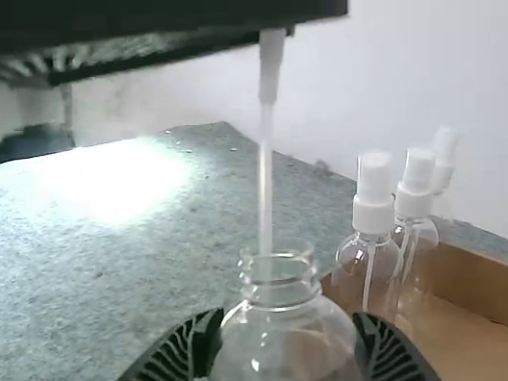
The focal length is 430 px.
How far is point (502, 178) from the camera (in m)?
0.446
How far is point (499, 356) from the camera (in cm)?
30.8
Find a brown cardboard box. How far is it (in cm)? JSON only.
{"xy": [505, 334], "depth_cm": 32.6}
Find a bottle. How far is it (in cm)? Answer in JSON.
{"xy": [285, 380], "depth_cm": 10.8}
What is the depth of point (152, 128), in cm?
89.1
